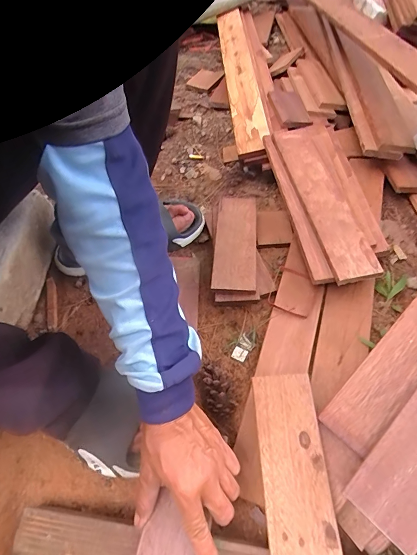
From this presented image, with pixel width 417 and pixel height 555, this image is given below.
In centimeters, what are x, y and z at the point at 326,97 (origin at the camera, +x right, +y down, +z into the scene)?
(25.3, -38.5, 74.0)

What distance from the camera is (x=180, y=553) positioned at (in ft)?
1.082

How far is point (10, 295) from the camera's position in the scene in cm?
49.2

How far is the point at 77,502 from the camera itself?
404mm

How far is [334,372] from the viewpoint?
0.450 meters

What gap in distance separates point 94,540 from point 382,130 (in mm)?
715

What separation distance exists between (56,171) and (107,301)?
0.115m

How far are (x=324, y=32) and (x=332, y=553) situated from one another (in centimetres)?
103.4

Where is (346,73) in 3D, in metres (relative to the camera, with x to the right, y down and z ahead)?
(0.297, -0.439, 0.742)

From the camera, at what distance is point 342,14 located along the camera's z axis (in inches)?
29.38

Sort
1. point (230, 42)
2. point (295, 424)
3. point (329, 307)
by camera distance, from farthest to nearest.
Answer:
point (230, 42)
point (329, 307)
point (295, 424)

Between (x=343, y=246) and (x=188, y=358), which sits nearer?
(x=188, y=358)

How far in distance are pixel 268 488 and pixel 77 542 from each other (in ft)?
0.653

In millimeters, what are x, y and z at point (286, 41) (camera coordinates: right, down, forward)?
(221, -668, 973)

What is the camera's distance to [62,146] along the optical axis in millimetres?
254

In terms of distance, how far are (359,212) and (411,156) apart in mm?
188

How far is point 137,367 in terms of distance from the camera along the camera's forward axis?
0.324 m

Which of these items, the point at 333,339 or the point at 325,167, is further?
the point at 325,167

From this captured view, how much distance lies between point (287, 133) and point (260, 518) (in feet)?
1.923

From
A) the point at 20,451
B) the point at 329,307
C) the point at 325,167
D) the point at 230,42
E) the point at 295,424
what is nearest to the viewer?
the point at 295,424

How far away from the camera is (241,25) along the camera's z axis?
0.945 metres

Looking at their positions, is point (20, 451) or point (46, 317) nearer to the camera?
point (20, 451)

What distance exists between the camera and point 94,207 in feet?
0.897
